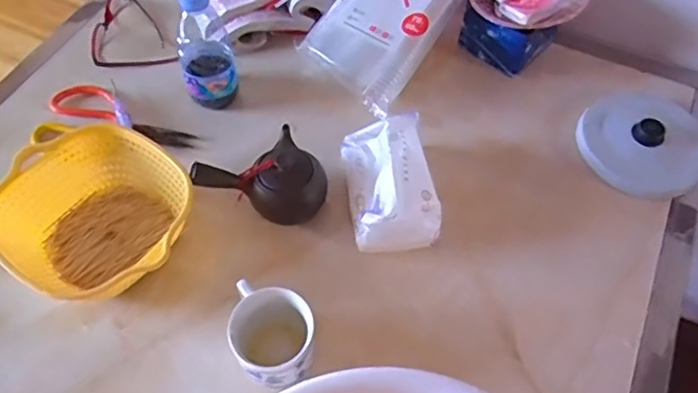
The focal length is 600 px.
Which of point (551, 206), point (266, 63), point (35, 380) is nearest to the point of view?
point (35, 380)

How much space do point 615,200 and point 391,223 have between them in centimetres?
29.2

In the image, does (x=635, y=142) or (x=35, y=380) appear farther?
(x=635, y=142)

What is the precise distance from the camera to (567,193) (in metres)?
0.72

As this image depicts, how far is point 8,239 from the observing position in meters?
0.62

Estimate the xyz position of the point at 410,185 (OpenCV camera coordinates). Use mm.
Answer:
(62, -12, 614)

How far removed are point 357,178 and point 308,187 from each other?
0.07 metres

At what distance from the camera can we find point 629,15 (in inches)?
31.28

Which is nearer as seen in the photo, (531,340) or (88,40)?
(531,340)

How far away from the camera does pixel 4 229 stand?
616mm

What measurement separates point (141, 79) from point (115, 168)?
14.9cm

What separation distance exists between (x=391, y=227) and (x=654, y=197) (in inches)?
12.74

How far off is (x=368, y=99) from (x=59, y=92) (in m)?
0.38

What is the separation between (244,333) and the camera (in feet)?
1.80

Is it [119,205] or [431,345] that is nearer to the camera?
[431,345]

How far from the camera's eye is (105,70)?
77.6 centimetres

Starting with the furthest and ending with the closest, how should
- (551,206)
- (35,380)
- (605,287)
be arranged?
1. (551,206)
2. (605,287)
3. (35,380)

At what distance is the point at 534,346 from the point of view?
0.60 m

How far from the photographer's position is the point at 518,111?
0.78 metres

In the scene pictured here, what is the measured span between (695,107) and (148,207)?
26.54 inches

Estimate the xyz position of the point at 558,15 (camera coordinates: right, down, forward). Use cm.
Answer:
(25.0, -21.6, 72.0)

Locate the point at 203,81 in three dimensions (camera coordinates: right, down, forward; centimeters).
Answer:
(-17.3, -13.6, 71.8)

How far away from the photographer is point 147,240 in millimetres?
644
